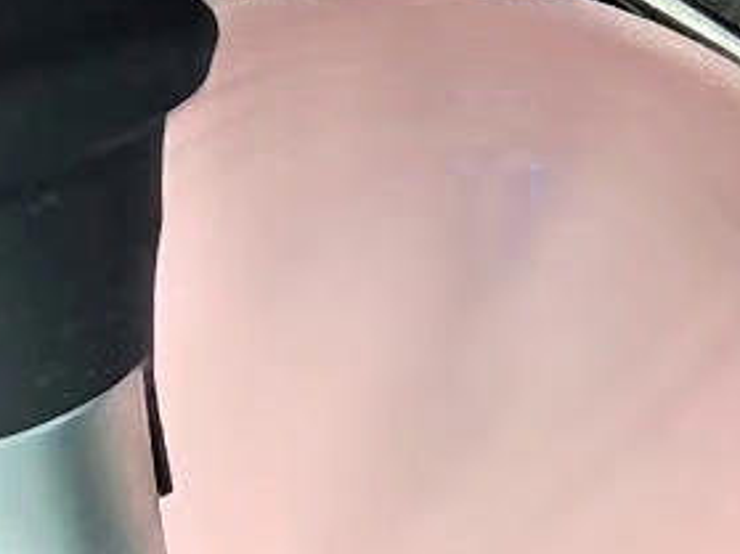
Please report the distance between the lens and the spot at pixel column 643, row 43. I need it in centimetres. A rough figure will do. 12
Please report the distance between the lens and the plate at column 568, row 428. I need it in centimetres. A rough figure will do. 20
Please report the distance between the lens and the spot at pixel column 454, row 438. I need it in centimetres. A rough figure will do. 20
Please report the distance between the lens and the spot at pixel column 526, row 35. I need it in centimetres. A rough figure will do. 14
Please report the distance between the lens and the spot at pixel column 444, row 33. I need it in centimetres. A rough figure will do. 14
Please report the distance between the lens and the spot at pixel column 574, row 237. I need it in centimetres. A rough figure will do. 17
